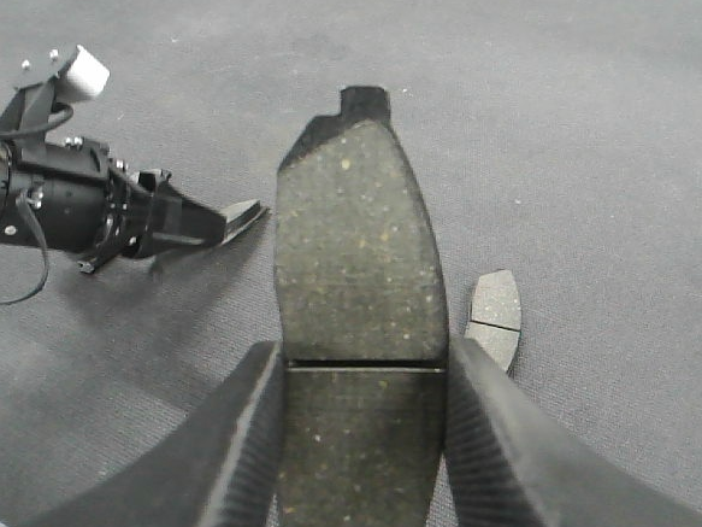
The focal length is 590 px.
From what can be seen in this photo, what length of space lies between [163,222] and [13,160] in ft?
0.294

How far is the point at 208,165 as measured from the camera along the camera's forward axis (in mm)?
532

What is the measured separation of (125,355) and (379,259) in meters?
0.341

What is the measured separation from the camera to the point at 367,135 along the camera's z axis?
0.391ft

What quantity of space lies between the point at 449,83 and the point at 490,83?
0.040 meters

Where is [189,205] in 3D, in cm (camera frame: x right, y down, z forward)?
(-10.8, -3.9, 40.3)

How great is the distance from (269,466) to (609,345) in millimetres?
340

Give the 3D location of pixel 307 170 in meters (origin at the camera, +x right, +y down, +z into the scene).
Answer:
(-0.009, -0.019, 0.120)

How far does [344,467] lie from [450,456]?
0.89 inches

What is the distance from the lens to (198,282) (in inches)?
17.69

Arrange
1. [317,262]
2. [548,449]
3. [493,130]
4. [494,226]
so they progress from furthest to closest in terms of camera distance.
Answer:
[493,130]
[494,226]
[317,262]
[548,449]

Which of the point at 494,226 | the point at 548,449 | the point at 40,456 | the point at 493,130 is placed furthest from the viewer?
the point at 493,130

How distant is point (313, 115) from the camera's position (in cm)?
57.0

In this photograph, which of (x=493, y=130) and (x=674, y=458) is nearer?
(x=674, y=458)

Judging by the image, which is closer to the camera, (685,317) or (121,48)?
(685,317)

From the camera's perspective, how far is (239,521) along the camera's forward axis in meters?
0.078

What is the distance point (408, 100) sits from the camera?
0.574m

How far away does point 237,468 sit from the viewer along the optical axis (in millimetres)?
82

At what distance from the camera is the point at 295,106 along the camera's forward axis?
22.79 inches

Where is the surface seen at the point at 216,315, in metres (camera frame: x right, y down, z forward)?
(-0.096, 0.037, 0.431)

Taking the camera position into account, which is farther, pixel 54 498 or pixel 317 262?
pixel 54 498

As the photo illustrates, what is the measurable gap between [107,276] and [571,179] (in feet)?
1.235

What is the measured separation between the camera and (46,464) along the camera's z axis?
0.375 metres
